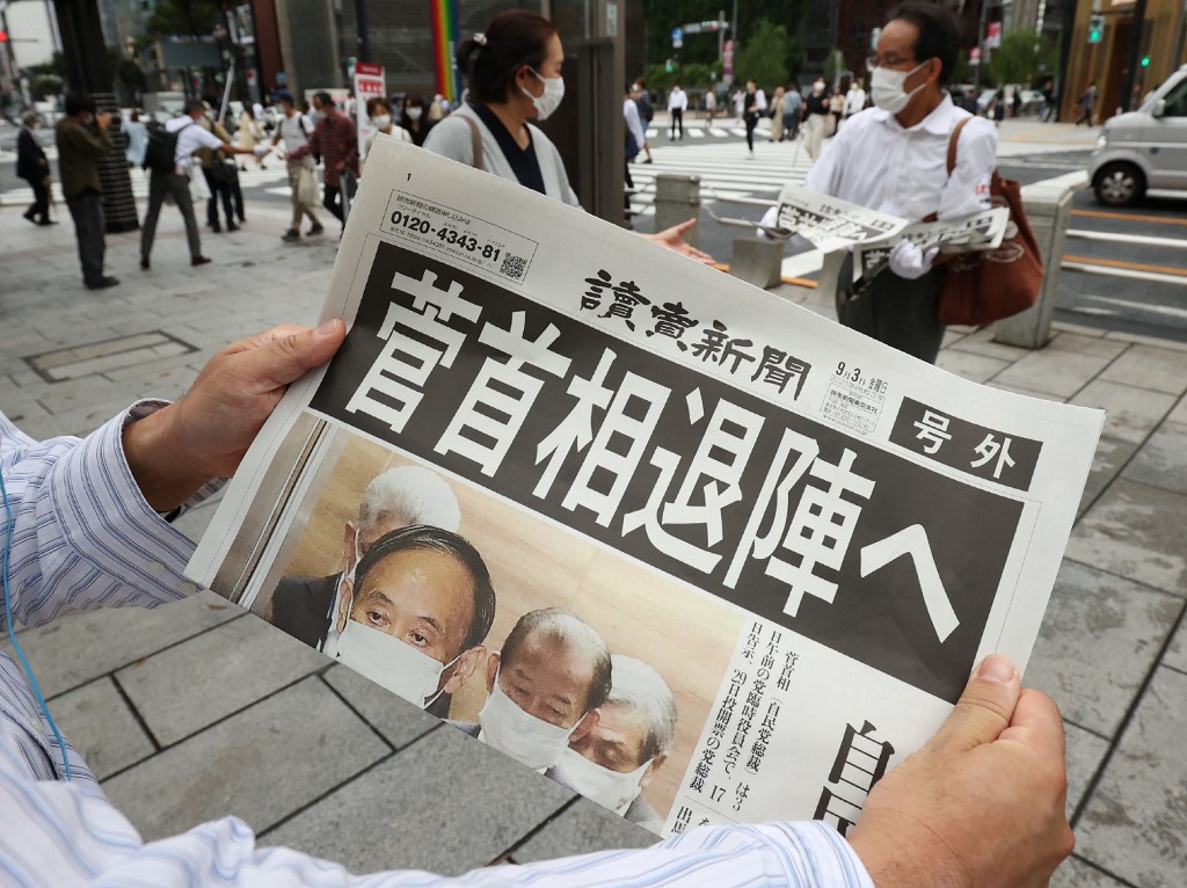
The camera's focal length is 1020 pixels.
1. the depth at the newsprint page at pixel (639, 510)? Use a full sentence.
The estimated depth of the newsprint page at pixel (639, 510) from the camera is 21 in.
